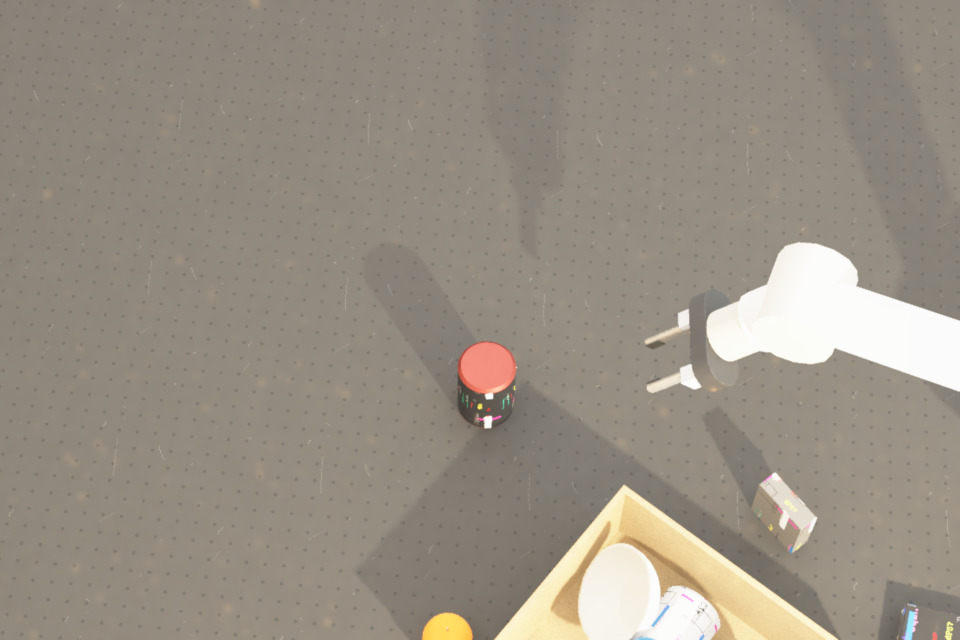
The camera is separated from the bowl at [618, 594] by 2.44 m.
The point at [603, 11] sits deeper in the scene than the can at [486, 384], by 0.41 m.
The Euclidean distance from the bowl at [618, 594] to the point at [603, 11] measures 0.92 m.
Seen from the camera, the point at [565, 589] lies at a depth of 2.47 m.
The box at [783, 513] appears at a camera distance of 2.47 m.
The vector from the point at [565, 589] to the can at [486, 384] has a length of 0.27 m.
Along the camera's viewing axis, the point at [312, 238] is 2.73 m out.
